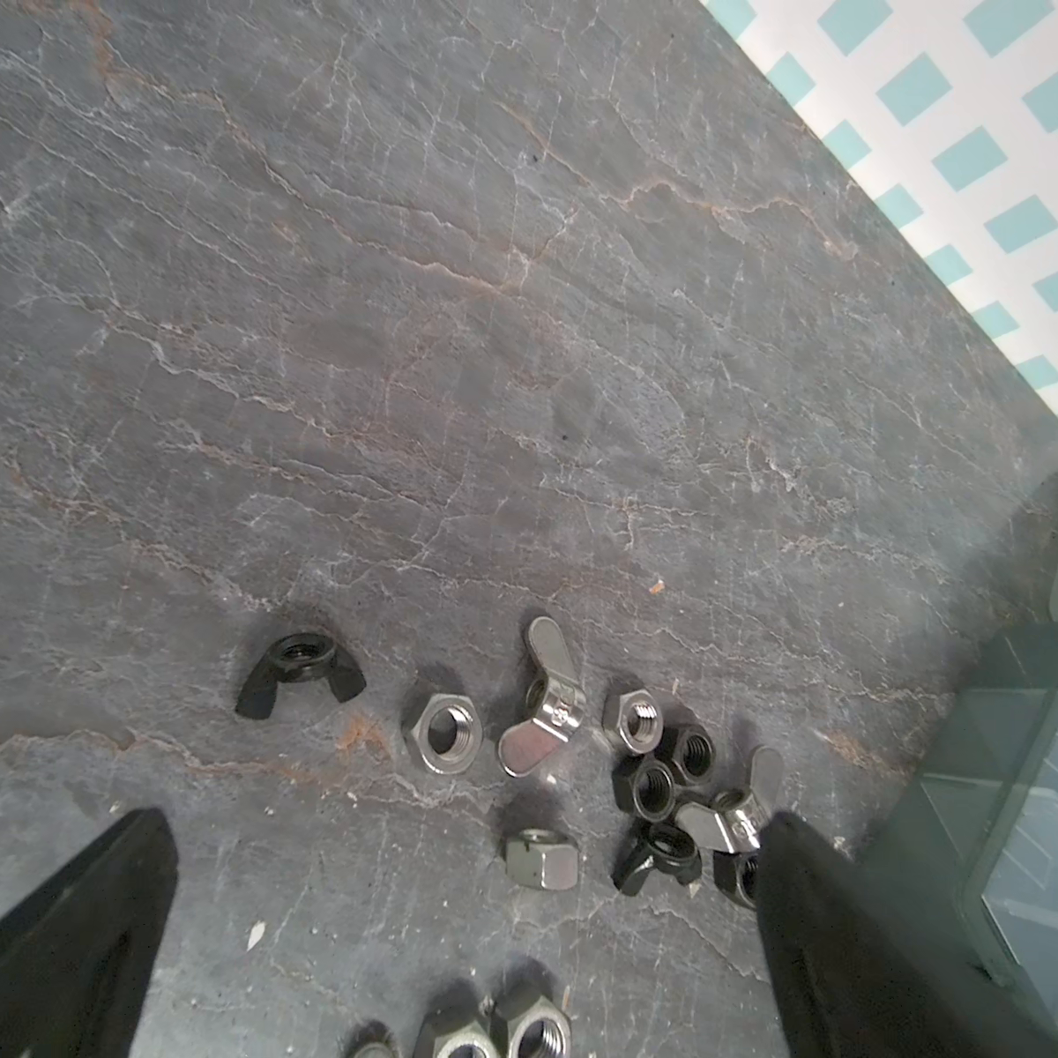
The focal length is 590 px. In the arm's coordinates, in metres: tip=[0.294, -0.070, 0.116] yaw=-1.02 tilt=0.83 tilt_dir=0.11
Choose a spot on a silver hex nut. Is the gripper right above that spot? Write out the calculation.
Silver hex nut: pixel (543, 853)
Where the gripper would land: (314, 769)
Error right in the picture ≈ 0.068 m
Error up in the picture ≈ -0.024 m
Picture right, in the arm's axes = (cos(yaw), sin(yaw)) = (cos(-1.02), sin(-1.02)) = (0.523, -0.852)
Picture up, in the arm's axes = (-sin(yaw), cos(yaw)) = (0.852, 0.523)
Move = error right × picture right + error up × picture up = 0.068 × (0.523, -0.852) + (-0.024) × (0.852, 0.523) = (0.015, -0.070) m
Target = tip + move = (0.294, -0.070) + (0.015, -0.070) = (0.309, -0.140) m
Distance to move = √(0.015² + (-0.070)²) = 0.072 m
Lined up (within 0.02 m)? 0.072 ≥ 0.02, so no
